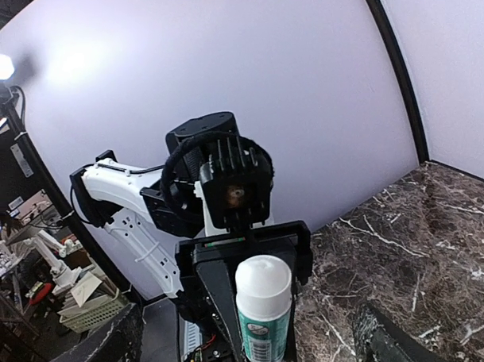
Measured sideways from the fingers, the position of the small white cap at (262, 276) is 0.005m right.
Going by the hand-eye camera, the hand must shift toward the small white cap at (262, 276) up.
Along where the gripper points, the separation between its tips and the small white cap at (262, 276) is 0.010m.
